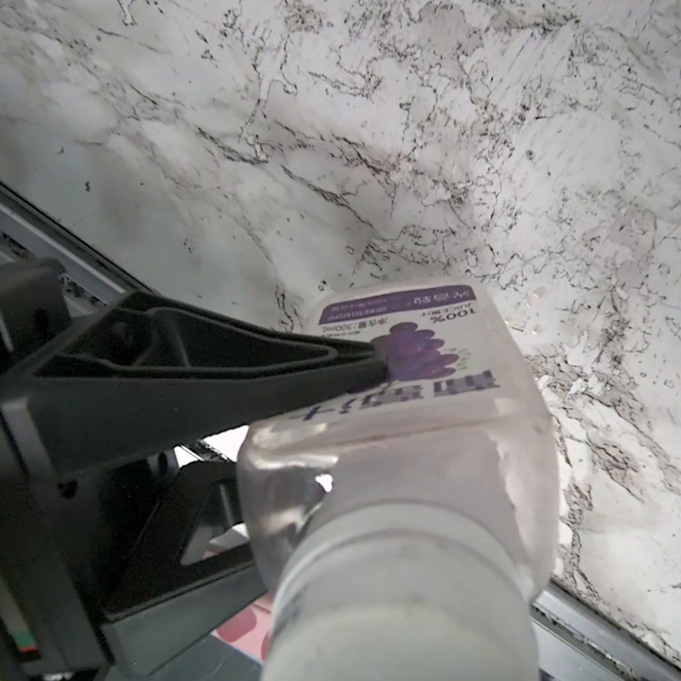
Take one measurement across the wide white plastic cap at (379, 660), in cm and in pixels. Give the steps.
Physical size ≈ 3.6 cm
Edges: (267, 660), (536, 660)
Size in pixels = 536 - 267 = 269 px
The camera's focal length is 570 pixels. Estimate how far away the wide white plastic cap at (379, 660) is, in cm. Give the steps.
Depth = focal length * physical size / size in pixels = 570 * 3.6 / 269 = 7.6 cm
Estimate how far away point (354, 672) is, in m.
0.073
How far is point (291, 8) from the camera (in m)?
0.247
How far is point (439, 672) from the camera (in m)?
0.073
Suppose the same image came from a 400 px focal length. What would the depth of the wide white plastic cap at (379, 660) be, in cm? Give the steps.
Depth = focal length * physical size / size in pixels = 400 * 3.6 / 269 = 5.4 cm
